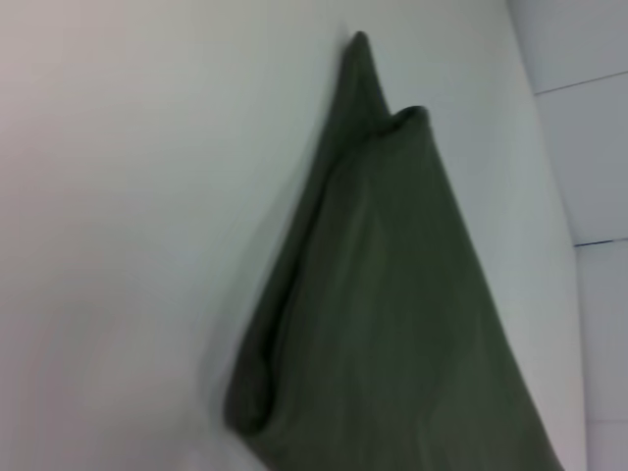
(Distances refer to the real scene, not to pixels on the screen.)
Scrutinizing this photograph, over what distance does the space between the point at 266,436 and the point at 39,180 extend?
113mm

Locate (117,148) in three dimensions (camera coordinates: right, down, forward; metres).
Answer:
(-0.054, -0.026, 0.172)

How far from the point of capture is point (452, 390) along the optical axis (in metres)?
0.39

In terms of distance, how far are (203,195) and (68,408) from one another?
0.08 m

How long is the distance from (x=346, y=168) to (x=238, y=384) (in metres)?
0.13

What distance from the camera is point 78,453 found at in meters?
0.14

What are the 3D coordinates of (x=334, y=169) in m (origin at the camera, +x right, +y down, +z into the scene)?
(0.013, -0.034, 0.287)

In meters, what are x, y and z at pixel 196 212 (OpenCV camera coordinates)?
(-0.037, -0.009, 0.198)

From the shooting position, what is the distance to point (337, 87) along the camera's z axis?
316 mm

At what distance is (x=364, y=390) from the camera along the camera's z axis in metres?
0.28

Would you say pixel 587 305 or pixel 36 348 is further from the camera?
pixel 587 305

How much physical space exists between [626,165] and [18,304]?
114.2 centimetres

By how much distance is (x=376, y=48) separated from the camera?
1.231ft

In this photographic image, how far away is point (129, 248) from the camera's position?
0.17 m

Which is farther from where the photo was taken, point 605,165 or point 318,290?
point 605,165

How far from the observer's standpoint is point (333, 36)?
0.32 metres

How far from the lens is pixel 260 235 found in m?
0.23

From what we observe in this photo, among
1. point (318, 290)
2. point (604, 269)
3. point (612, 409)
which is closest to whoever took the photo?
point (318, 290)

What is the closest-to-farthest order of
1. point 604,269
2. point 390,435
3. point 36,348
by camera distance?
point 36,348 < point 390,435 < point 604,269

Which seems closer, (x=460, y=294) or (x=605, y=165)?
(x=460, y=294)

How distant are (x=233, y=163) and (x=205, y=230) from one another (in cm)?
3.3

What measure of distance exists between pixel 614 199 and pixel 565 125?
202 mm

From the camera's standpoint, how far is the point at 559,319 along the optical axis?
901 millimetres
